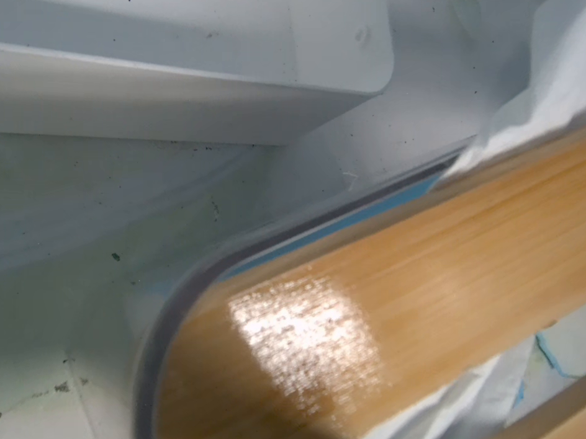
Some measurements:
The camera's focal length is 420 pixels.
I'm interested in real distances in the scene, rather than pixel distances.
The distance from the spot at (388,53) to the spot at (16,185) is 15 cm.
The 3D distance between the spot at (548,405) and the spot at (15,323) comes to 16 cm.
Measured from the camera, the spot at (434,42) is 30 cm away.
